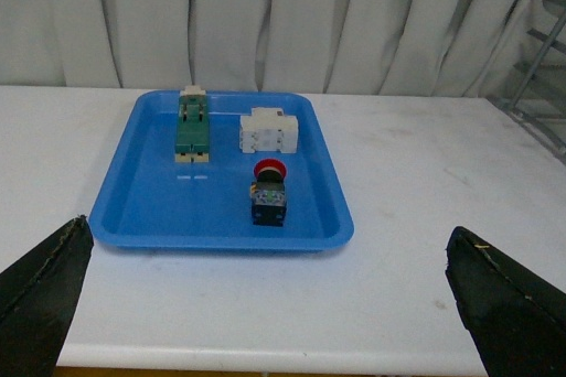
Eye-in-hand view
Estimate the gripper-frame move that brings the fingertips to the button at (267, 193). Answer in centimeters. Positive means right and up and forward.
[4.0, -22.7, 30.0]
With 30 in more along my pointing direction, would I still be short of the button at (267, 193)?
Nope
